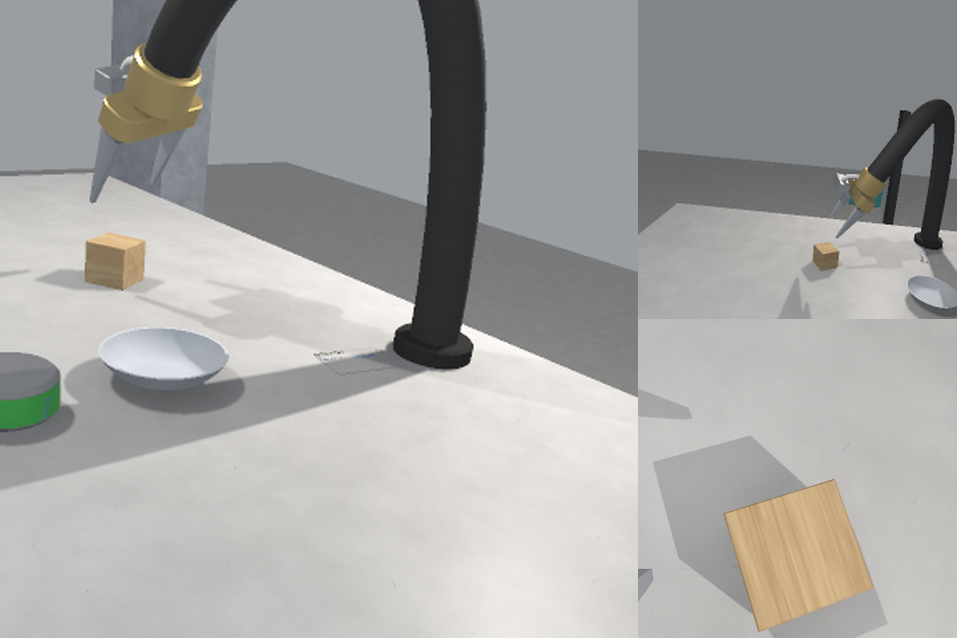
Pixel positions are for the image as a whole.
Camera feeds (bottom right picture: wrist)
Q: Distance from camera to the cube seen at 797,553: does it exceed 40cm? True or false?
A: false
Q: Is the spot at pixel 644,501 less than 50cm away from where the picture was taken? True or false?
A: true
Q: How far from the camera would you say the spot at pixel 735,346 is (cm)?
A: 26.1cm
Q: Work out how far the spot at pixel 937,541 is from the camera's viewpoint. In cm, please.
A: 23.6cm
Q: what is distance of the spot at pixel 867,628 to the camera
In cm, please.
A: 22.2cm
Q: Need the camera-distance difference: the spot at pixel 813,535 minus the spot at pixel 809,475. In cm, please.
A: -6.1cm
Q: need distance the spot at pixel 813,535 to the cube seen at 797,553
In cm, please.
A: 1.1cm
